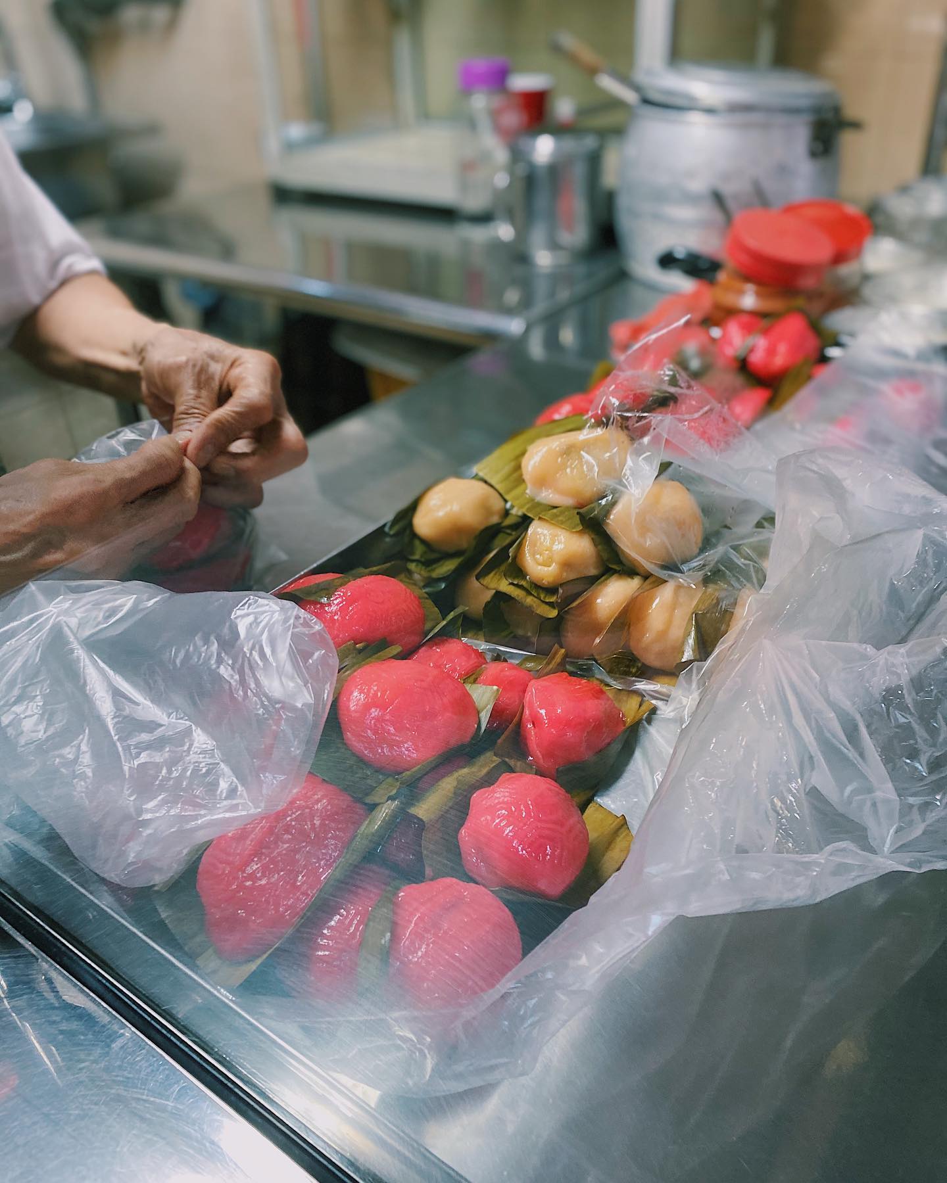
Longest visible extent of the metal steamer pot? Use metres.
Approx. 0.35 meters
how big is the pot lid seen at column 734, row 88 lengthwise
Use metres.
Approx. 0.28 meters
